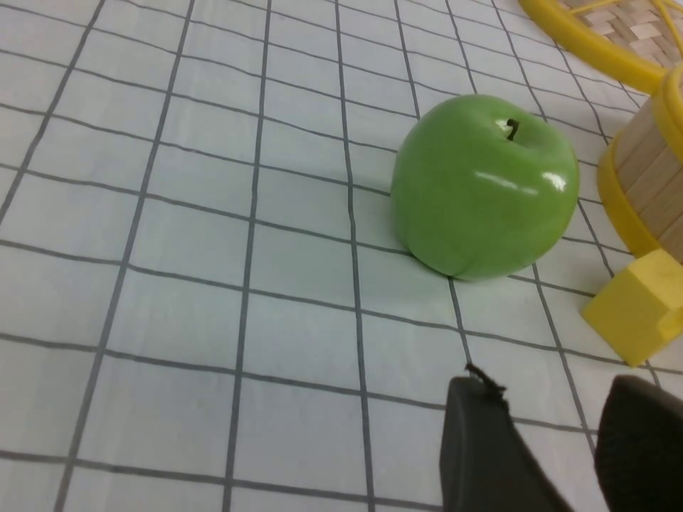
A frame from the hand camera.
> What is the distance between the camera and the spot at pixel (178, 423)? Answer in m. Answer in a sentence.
Seen from the camera, the spot at pixel (178, 423) lies at a depth of 0.206 meters.
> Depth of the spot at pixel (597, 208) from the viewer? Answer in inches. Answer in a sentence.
From where the picture was taken, the spot at pixel (597, 208) is about 15.3 inches away.
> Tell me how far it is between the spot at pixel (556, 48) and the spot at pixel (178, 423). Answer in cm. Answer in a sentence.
The actual distance between the spot at pixel (556, 48) and the spot at pixel (178, 423) is close to 46.4 centimeters.
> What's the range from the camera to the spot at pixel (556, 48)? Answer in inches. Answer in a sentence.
Seen from the camera, the spot at pixel (556, 48) lies at a depth of 21.4 inches.
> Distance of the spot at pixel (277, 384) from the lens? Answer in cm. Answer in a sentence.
From the viewpoint of this photo, the spot at pixel (277, 384) is 23.0 centimeters away.
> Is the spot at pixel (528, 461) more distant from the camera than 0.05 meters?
yes
